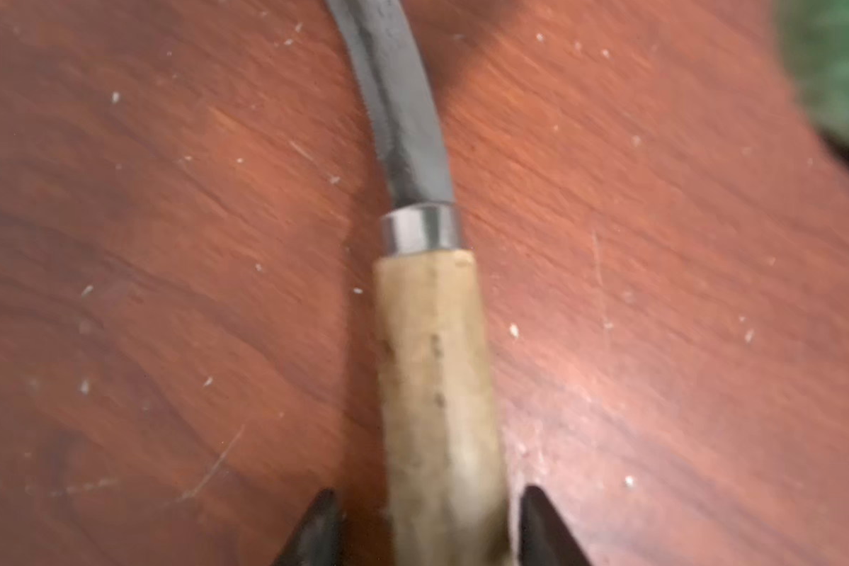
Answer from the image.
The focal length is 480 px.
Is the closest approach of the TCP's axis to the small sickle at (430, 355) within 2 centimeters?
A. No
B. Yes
A. No
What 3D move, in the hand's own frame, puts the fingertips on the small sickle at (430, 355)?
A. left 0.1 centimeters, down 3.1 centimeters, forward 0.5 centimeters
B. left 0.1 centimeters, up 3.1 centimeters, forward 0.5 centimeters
B. left 0.1 centimeters, up 3.1 centimeters, forward 0.5 centimeters
